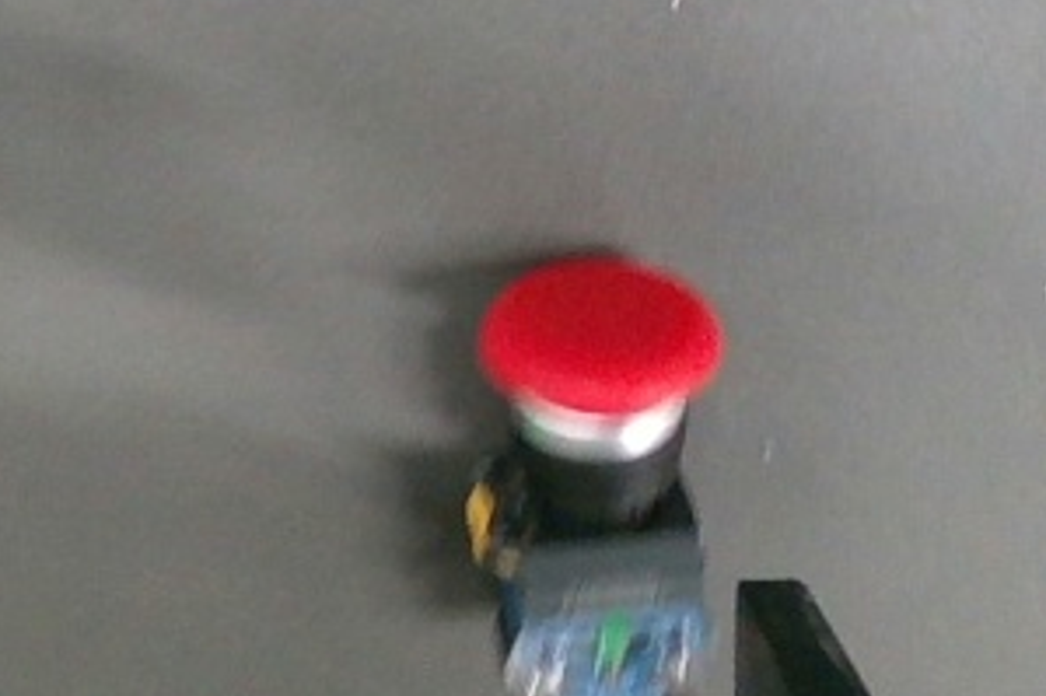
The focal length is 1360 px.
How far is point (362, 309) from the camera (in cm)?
23.9
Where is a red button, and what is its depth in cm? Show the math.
Pixel: (599, 337)
Edge pixels: (486, 316), (717, 355)
Size in pixels = sqrt((717 - 486)^2 + (355 - 316)^2) = 234 px
Real size: about 3.7 cm
Distance from the camera = focal length * real size / size in pixels = 1360 * 3.7 / 234 = 21.5 cm
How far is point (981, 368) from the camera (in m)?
0.26
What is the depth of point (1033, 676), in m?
0.29
